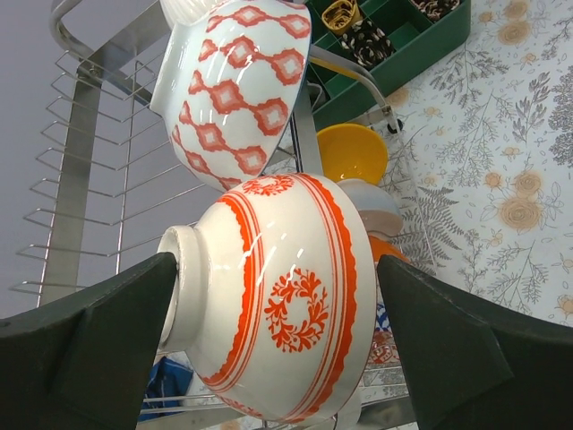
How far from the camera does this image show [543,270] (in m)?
0.415

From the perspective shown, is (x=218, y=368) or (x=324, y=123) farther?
(x=324, y=123)

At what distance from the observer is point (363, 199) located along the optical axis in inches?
16.07

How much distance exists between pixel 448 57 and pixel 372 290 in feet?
1.867

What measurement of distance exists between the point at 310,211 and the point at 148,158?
21.25 inches

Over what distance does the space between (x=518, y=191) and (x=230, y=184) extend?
0.429m

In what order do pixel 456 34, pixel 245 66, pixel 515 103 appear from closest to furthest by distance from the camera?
1. pixel 245 66
2. pixel 515 103
3. pixel 456 34

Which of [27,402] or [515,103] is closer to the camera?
[27,402]

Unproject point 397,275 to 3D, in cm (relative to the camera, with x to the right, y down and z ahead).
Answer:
(4.2, 2.0, 12.6)

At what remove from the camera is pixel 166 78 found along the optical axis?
17.7cm

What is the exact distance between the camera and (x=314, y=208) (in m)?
0.130

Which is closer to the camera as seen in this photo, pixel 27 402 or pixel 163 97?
pixel 27 402

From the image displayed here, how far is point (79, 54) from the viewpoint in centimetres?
37.1

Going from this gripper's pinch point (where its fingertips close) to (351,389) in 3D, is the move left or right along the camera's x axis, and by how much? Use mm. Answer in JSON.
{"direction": "right", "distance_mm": 27}

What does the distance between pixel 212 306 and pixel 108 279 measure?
0.036 meters

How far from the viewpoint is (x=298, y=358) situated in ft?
0.383

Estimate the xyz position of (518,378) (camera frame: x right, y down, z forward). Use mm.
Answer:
(43, 29, 62)

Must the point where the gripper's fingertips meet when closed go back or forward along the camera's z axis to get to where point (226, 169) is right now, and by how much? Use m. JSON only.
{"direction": "forward", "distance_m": 0.029}

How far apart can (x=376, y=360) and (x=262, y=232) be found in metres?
0.386

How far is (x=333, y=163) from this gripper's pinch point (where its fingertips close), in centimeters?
37.2

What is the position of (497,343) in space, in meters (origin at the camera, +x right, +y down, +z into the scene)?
(0.043, 0.025, 0.068)

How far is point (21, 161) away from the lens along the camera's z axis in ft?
1.534

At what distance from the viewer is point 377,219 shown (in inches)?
16.25

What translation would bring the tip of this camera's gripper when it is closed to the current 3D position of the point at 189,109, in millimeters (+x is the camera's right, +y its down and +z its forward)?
(-42, -70, 18)

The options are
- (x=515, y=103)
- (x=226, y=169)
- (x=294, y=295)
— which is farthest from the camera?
(x=515, y=103)

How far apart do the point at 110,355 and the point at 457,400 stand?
8.9 centimetres

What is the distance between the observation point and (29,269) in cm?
47.7
